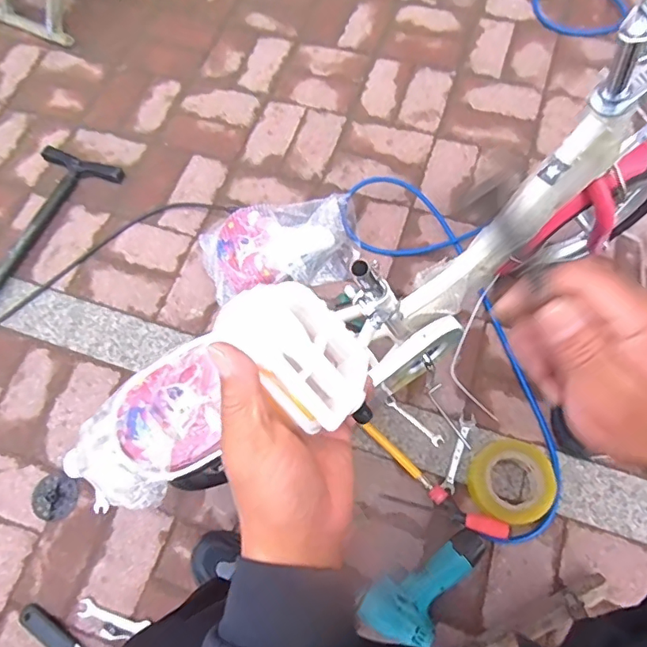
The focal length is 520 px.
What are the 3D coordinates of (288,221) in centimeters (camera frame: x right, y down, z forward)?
(-6.9, -20.2, 101.7)

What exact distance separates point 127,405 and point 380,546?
483 mm

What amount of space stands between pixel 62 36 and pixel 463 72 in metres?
1.051

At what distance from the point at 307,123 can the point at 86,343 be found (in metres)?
0.679

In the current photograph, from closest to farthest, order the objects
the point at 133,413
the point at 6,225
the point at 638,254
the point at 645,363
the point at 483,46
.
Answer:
the point at 645,363
the point at 133,413
the point at 638,254
the point at 6,225
the point at 483,46

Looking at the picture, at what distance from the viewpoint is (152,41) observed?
1342 mm

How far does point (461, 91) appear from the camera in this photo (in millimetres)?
1188

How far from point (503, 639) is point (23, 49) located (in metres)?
1.705

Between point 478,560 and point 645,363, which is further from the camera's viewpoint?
point 478,560

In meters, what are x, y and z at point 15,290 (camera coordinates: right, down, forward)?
(-0.635, -0.068, 1.064)

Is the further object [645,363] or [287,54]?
[287,54]

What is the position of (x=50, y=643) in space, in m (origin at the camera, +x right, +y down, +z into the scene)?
(-0.426, 0.498, 0.804)

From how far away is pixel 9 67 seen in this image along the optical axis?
1343 millimetres

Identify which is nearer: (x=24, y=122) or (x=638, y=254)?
(x=638, y=254)

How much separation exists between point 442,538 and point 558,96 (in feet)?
3.161

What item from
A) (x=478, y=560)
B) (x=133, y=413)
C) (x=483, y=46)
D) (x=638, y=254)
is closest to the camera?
(x=133, y=413)

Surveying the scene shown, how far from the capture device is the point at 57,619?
2.687 ft

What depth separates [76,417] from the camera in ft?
3.142

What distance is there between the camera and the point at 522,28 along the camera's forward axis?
1259 mm

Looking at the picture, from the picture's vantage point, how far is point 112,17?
1.388 m

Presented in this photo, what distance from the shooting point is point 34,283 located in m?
1.071

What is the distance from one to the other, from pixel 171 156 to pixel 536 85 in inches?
33.69

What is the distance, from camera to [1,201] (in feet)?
3.810
